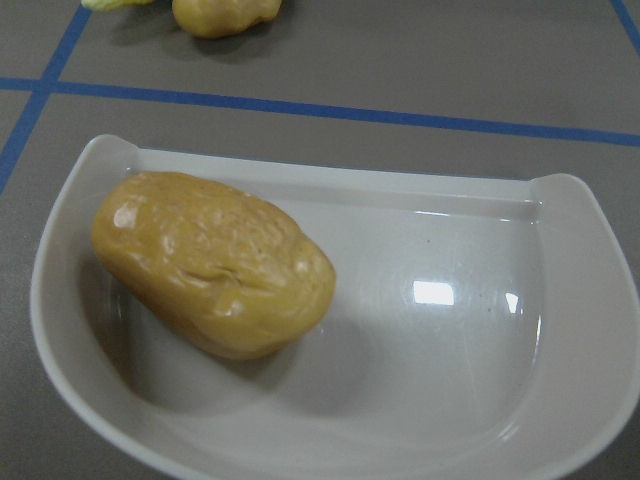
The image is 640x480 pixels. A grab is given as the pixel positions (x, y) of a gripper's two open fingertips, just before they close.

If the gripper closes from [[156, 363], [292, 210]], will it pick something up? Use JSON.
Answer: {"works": true}

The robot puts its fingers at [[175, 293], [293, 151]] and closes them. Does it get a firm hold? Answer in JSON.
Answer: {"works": false, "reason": "finger_hits_object"}

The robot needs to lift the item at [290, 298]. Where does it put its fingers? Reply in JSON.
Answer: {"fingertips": [[145, 365], [280, 198]]}

